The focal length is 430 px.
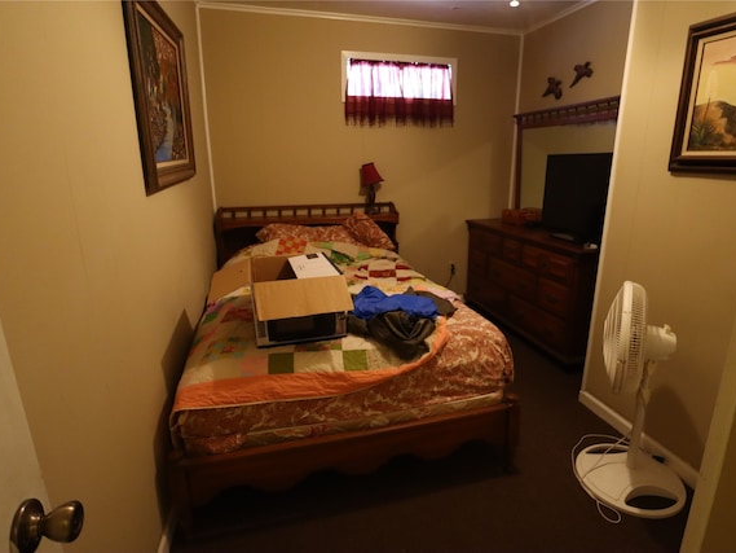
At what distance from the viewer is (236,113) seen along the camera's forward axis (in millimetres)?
3643

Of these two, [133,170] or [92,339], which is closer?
[92,339]

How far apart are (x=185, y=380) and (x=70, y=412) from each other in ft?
2.38

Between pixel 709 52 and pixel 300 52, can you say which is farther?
pixel 300 52

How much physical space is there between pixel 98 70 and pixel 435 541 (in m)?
2.07

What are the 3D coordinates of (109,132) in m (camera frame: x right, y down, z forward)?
(-0.81, -0.45, 1.38)

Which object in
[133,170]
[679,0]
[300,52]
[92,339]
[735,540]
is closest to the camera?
[735,540]

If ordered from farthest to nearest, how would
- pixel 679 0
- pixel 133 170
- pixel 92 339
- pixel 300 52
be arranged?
pixel 300 52 → pixel 679 0 → pixel 133 170 → pixel 92 339

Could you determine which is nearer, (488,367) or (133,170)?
(133,170)

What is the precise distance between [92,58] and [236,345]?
1151mm

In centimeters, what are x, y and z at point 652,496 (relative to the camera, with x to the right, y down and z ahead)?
(133, 103, 200)

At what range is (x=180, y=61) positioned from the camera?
2.54 meters

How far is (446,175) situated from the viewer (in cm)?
420

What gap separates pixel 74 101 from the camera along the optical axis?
3.82 ft

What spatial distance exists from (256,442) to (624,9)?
3507mm

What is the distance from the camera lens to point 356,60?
12.3 ft

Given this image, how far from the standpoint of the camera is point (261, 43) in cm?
355

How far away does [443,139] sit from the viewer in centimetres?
410

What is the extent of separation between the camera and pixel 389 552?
173cm

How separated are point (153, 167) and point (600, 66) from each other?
3103mm

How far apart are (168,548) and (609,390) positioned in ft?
7.76

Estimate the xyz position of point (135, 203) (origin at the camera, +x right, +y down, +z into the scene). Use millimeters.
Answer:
(-831, -259, 1577)

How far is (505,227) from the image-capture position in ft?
12.2
